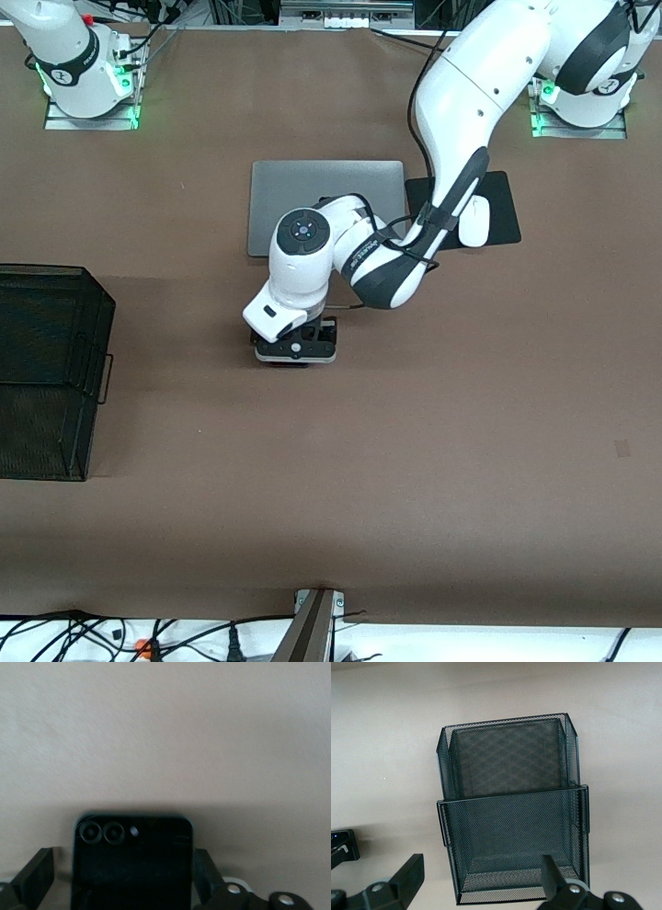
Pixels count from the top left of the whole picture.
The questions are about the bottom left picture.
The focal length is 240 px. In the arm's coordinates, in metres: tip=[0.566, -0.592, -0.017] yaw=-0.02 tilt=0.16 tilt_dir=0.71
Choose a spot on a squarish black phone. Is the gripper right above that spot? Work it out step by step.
Squarish black phone: at (132, 861)
Spot straight below the gripper: (123, 854)
Error right in the picture ≈ 0.004 m
Error up in the picture ≈ 0.003 m
Picture right, in the arm's axes = (cos(yaw), sin(yaw)) = (cos(-0.02), sin(-0.02)) = (1.000, -0.020)
Picture up, in the arm's axes = (-sin(yaw), cos(yaw)) = (0.020, 1.000)
Move = error right × picture right + error up × picture up = 0.004 × (1.000, -0.020) + 0.003 × (0.020, 1.000) = (0.004, 0.003) m
New position = tip + move = (0.566, -0.592) + (0.004, 0.003) = (0.570, -0.589) m
Length of the move = √(0.004² + 0.003²) = 0.005 m
Lined up (within 0.02 m)? 0.005 < 0.02, so yes
